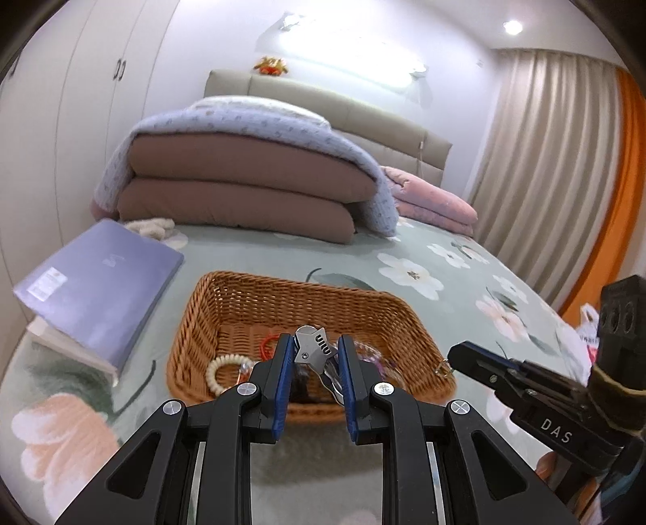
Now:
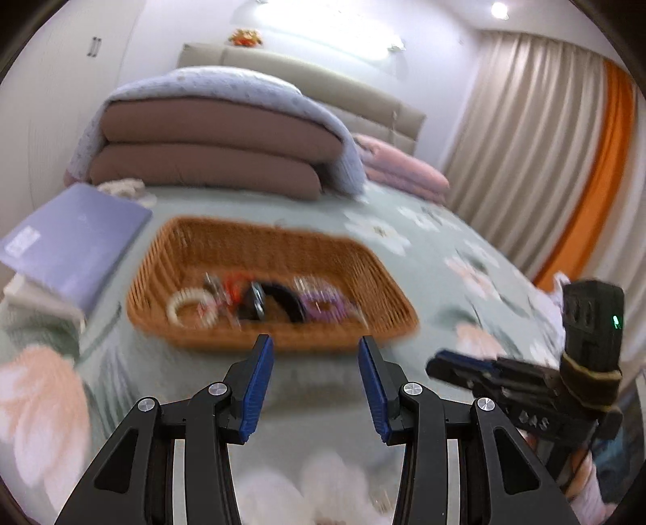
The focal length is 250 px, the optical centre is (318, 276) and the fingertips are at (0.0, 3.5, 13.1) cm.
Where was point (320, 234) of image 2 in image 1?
[358, 288]
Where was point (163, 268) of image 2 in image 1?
[200, 329]
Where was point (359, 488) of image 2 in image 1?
out of view
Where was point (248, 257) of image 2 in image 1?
[285, 312]
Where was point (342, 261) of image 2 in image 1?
[380, 318]
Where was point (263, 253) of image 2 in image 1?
[301, 308]
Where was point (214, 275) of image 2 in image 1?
[252, 333]
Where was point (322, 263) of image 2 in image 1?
[360, 319]
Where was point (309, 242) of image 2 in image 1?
[347, 298]
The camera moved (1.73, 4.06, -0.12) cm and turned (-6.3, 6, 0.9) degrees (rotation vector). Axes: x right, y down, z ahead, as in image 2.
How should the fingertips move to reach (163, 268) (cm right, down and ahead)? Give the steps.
In image 1: (200, 329)
Lens distortion: too large to triangulate
Depth ≈ 22.4 cm
Right of the camera ≈ -16.0 cm
Down from the camera ≈ -0.8 cm
Offset = (right, down, depth) - fingertips = (-16.0, -0.8, 22.4) - (0.0, 3.5, 13.1) = (-16.0, -4.3, 9.3) cm
If I closed now, would that point be between the fingertips? no
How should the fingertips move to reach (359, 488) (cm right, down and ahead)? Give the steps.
In image 1: out of view, so can't triangulate
Depth ≈ 15.1 cm
Right of the camera ≈ 3.5 cm
Down from the camera ≈ 17.8 cm
Offset = (right, down, depth) - fingertips = (3.5, 17.8, 15.1) - (0.0, 3.5, 13.1) = (3.5, 14.3, 2.0) cm
If I closed now, would that point be between the fingertips? no
